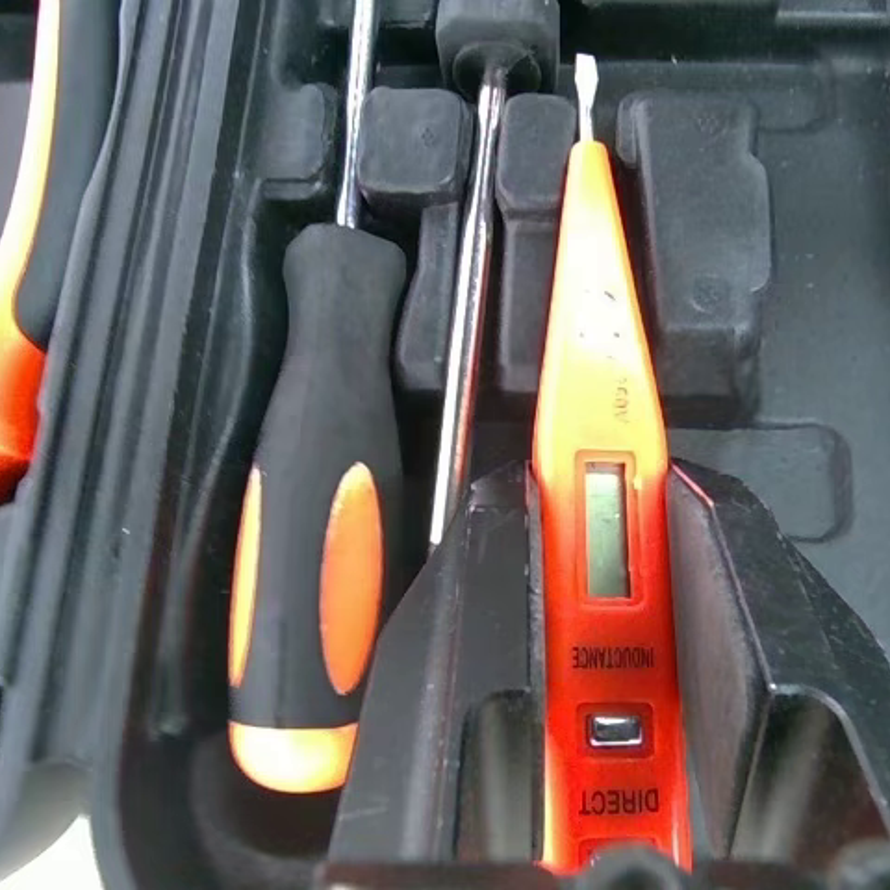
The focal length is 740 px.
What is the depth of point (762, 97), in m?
0.135
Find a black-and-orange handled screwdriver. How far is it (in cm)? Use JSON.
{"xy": [312, 557], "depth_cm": 10.3}
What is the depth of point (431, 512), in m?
0.112
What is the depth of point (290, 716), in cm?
10.1
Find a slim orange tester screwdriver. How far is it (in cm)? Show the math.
Location: (596, 536)
Edge pixels: (534, 465), (666, 462)
Size in pixels = sqrt((666 - 534)**2 + (465 - 462)**2) = 132 px
Real size ~ 1.6 cm
Distance from the camera = focal length * real size / size in pixels = 740 * 1.6 / 132 = 9.0 cm
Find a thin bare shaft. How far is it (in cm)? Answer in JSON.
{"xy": [470, 316], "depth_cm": 11.4}
